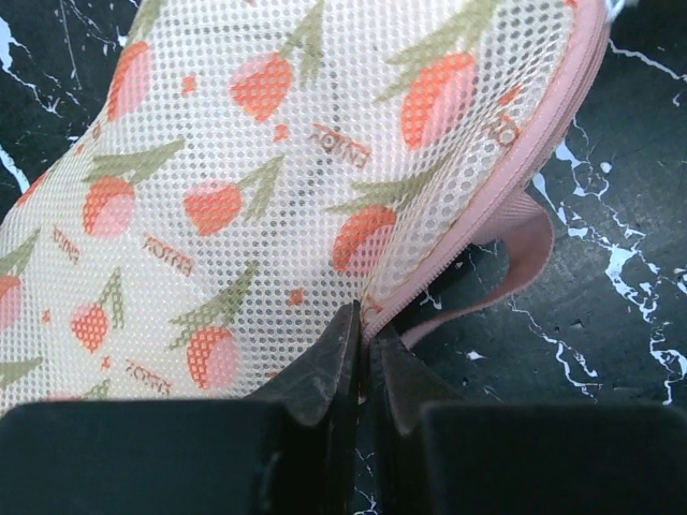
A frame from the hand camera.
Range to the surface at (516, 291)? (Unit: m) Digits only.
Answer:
0.197
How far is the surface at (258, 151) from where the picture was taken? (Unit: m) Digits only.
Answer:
0.160
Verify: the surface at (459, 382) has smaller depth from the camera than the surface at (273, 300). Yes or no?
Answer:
no
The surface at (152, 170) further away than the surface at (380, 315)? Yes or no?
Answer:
yes
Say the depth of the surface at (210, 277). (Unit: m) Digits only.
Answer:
0.167
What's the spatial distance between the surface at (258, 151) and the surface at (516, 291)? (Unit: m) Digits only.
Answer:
0.122
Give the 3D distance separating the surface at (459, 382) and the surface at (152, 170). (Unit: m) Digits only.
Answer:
0.157
